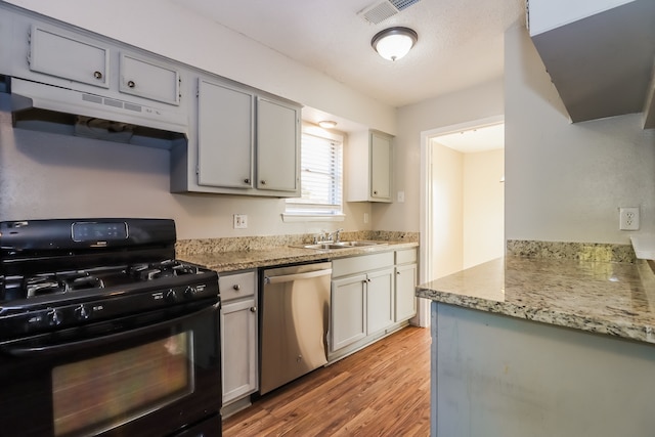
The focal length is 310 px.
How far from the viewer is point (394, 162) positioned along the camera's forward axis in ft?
11.6

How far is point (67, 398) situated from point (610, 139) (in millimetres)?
2649

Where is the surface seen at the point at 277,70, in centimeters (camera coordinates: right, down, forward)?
(-38, -113, 233)

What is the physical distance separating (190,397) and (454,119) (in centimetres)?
308

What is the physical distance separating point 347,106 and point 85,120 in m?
2.05

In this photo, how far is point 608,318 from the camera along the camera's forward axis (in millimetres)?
672

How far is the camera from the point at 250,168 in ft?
6.98

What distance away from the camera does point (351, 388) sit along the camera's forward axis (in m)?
2.11

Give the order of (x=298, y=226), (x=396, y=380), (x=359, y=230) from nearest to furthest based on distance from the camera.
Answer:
(x=396, y=380) → (x=298, y=226) → (x=359, y=230)

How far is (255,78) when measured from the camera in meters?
2.18

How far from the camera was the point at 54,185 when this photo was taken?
5.28 feet

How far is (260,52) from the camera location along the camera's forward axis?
2230mm

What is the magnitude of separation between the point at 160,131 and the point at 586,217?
7.94ft

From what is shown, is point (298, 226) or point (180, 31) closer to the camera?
point (180, 31)

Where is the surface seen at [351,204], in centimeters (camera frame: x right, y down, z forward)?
(27, -16, 343)

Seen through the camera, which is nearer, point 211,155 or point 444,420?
point 444,420

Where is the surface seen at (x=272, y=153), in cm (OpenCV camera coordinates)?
(-41, -49, 227)

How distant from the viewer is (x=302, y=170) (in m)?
2.97

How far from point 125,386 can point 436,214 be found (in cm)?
398

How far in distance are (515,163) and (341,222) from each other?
69.3 inches

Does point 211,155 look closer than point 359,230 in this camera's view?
Yes

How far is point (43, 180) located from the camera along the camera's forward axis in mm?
1578

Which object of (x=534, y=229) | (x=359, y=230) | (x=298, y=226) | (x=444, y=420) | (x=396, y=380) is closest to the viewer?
(x=444, y=420)
